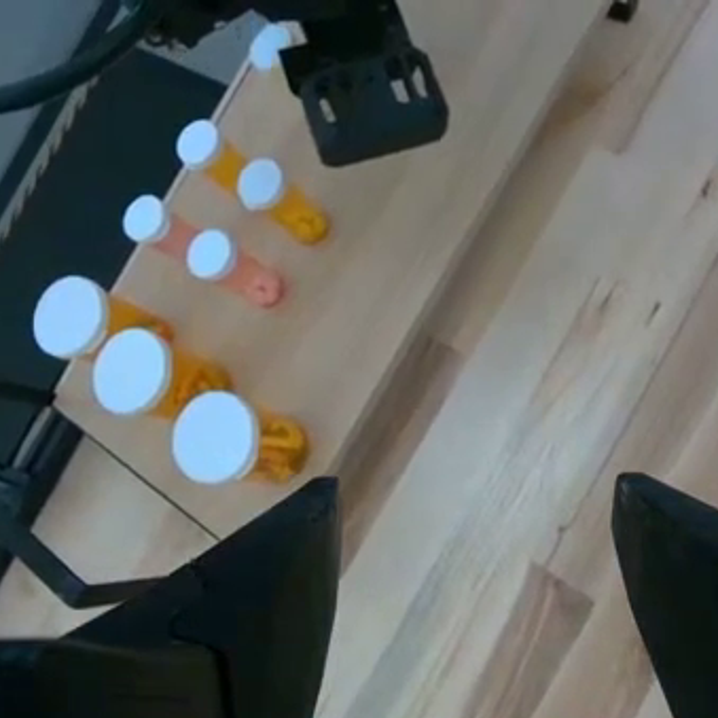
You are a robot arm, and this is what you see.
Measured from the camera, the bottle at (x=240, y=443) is 32.6 centimeters away.
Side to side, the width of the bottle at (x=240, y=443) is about 3.8 centimeters.
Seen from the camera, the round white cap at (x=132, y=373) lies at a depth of 35.4 centimeters.
